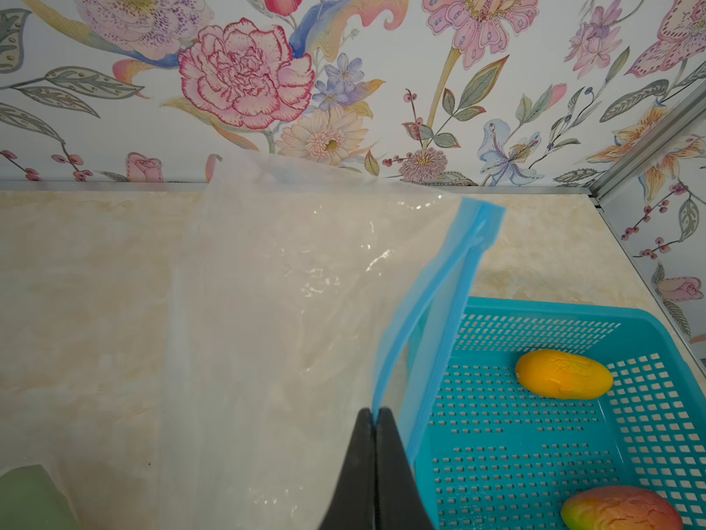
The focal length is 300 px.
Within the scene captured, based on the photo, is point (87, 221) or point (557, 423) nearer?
point (557, 423)

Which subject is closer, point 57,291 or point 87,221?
point 57,291

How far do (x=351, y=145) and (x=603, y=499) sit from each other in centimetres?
52.4

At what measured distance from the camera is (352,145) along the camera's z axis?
0.47 metres

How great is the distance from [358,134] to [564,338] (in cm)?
39.9

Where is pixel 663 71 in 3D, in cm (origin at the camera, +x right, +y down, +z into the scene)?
(50.7, -29.5, 43.8)

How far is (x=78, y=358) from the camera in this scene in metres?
0.35

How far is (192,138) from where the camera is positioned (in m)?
0.42

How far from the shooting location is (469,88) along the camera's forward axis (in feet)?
1.37

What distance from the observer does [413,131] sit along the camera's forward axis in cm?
46.7

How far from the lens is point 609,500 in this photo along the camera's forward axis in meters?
0.30

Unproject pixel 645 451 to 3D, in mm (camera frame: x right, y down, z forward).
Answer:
(367, 219, 348)

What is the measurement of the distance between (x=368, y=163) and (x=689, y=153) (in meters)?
0.61

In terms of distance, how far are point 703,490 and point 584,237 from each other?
390mm

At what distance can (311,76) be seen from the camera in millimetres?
376

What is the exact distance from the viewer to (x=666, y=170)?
545 mm

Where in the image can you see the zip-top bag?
(300, 297)

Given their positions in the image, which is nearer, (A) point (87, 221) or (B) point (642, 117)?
(A) point (87, 221)
